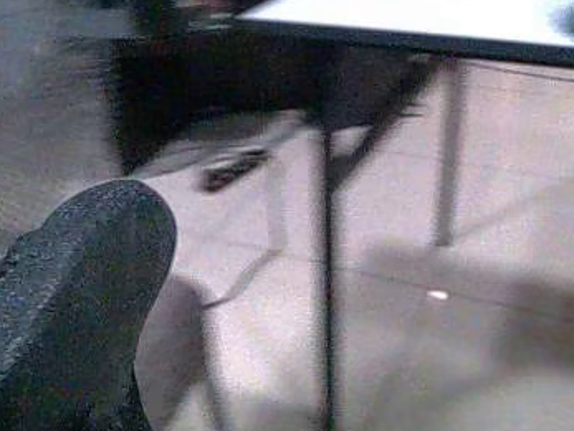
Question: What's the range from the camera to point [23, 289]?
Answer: about 70 millimetres

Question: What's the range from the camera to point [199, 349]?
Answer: about 761 millimetres

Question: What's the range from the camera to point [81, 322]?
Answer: about 73 millimetres

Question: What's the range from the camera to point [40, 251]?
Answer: about 76 millimetres

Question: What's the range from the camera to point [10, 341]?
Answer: about 64 millimetres

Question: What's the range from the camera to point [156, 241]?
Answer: about 96 millimetres

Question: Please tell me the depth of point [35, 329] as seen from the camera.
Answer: about 66 millimetres

